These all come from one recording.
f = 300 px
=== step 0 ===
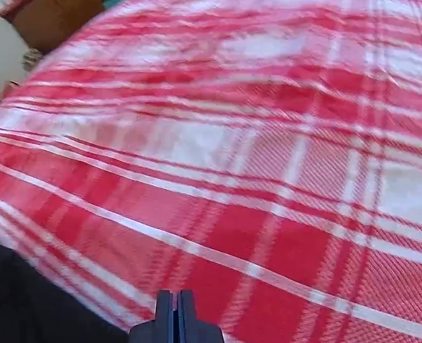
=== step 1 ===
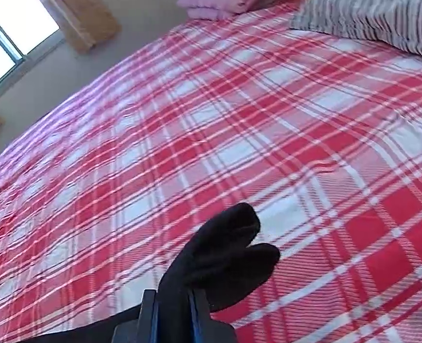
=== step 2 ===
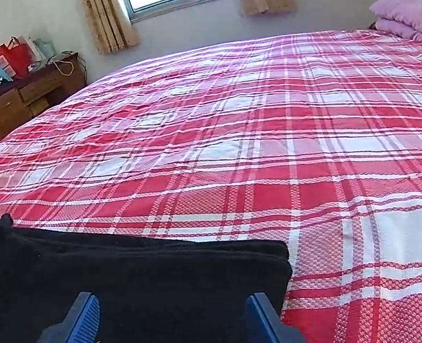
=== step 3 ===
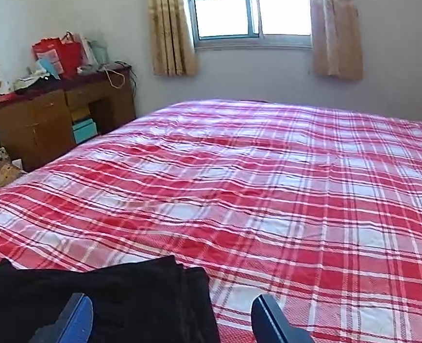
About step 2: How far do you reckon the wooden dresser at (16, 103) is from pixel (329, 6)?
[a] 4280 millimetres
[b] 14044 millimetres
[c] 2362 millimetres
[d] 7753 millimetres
[c]
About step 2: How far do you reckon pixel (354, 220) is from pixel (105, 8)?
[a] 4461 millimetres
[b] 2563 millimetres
[b]
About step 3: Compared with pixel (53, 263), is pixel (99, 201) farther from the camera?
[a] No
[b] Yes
[b]
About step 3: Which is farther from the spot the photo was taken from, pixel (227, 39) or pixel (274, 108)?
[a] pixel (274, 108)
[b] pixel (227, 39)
[b]
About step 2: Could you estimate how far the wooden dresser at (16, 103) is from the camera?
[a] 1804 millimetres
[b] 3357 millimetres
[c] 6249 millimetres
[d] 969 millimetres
[a]
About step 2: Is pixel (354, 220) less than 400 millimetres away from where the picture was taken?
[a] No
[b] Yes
[b]
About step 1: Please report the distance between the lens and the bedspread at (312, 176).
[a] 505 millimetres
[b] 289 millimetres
[b]
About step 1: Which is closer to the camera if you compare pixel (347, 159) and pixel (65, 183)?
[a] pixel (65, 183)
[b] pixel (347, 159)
[b]
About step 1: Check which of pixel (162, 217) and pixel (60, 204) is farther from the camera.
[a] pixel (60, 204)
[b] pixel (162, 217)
[a]
